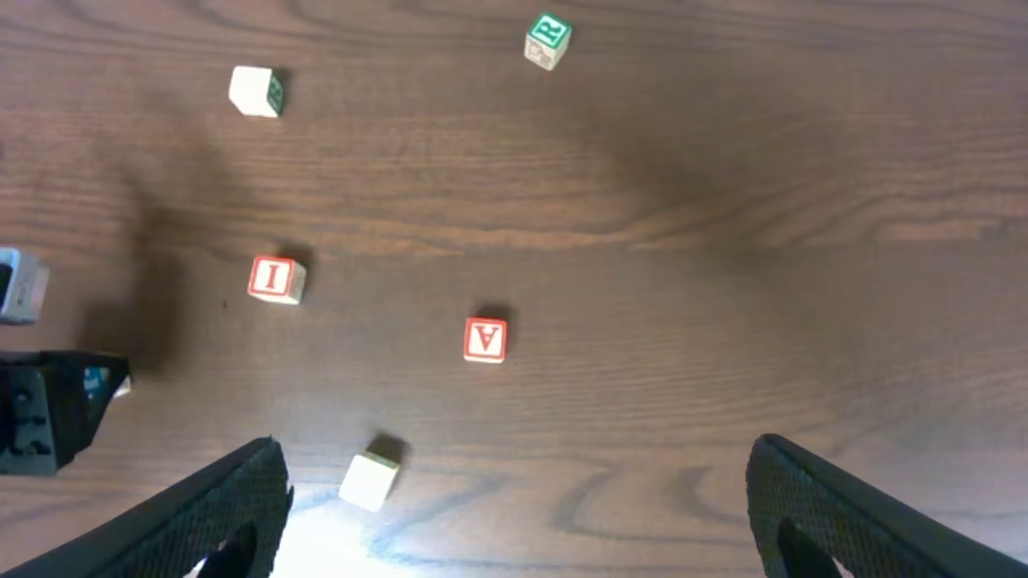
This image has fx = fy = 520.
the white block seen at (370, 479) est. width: 0.032 metres.
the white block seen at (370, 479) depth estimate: 0.371 metres.
